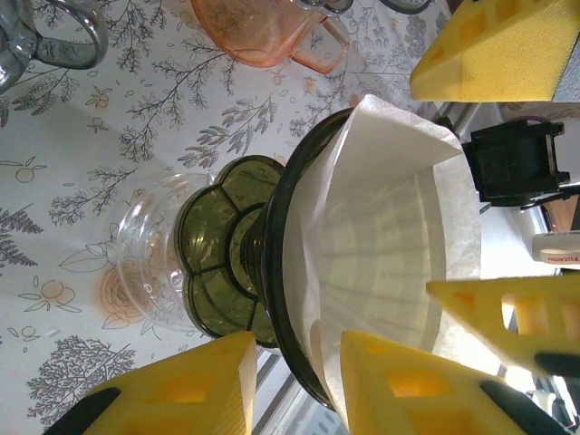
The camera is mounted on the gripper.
Question: whether the pink cup at (x=263, y=32) is farther from the viewer than the spot at (x=108, y=100)
a. Yes
b. No
Answer: a

Question: Compute the depth of the white coffee filter at (x=381, y=227) in camera coordinates.
a. 29.5 centimetres
b. 15.9 centimetres
Answer: b

Question: So how far is the pink cup at (x=263, y=32) from the white coffee filter at (x=381, y=227)?
a. 64.1 centimetres
b. 106.9 centimetres
c. 23.1 centimetres
d. 38.5 centimetres
Answer: c

Question: Answer this for the image: the spot at (x=279, y=230) closer to the camera than the spot at (x=109, y=26)?
a. Yes
b. No
Answer: a

Question: How do the spot at (x=381, y=284) and the spot at (x=5, y=121) compare, which is closer to the camera?
a. the spot at (x=5, y=121)
b. the spot at (x=381, y=284)
Answer: b

